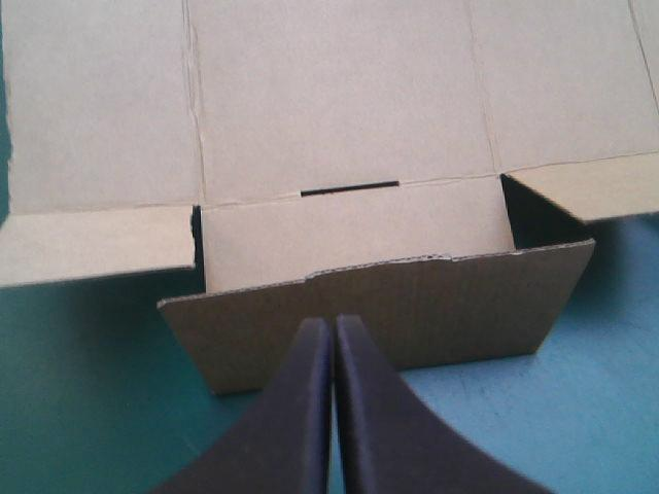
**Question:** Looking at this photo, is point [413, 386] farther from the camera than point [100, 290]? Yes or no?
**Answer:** No

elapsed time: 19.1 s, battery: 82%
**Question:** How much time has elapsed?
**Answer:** The elapsed time is 19.1 s.

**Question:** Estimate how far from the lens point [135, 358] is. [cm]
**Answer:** 30.1

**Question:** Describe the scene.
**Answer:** An open, empty-looking cardboard box sits on a blue-green surface, with its flaps spread out and a dark slot along the back fold. Two dark gripper fingers reach up from the bottom of the view, in front of the box.

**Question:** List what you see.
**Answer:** An open cardboard box, a dark two-fingered gripper and a blue-green surface are in view.

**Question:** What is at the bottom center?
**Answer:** It is a dark gripper with two narrow fingers.

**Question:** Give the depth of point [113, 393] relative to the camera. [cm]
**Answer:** 29.2

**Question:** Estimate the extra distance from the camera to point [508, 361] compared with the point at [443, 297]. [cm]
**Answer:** 3.8

